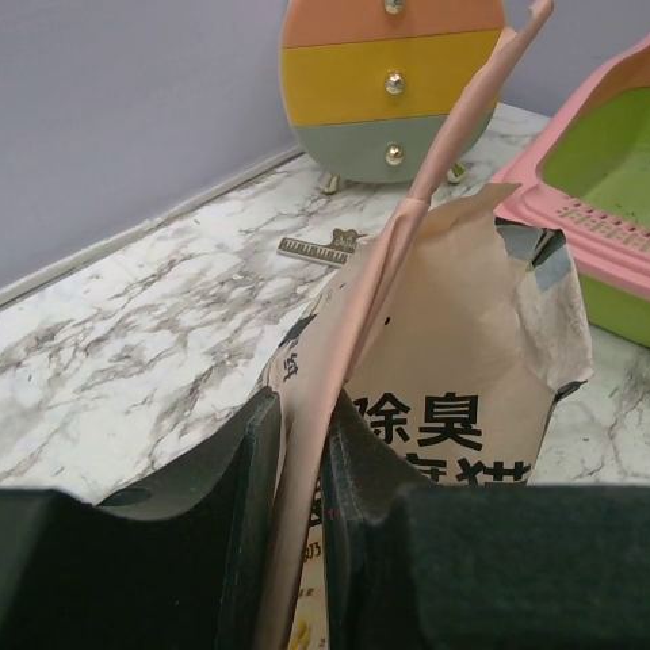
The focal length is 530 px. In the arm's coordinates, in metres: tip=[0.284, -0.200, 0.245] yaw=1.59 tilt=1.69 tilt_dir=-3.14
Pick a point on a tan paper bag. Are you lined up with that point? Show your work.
Tan paper bag: at (469, 352)
Spot straight below the gripper: (298, 398)
Gap right in the image: about 0.053 m
Gap up in the image: about 0.025 m
Image right, in the arm's axes = (cos(yaw), sin(yaw)) = (cos(1.59), sin(1.59)) = (-0.019, 1.000)
Image up, in the arm's axes = (-sin(yaw), cos(yaw)) = (-1.000, -0.019)
Move = gap right * image right + gap up * image up = 0.053 * (-0.019, 1.000) + 0.025 * (-1.000, -0.019) = (-0.026, 0.053) m
New position = tip + move = (0.284, -0.200) + (-0.026, 0.053) = (0.258, -0.147) m
Length of the move = sqrt((-0.026)^2 + 0.053^2) = 0.059 m
Lined up (within 0.02 m)? 0.059 >= 0.02, so no
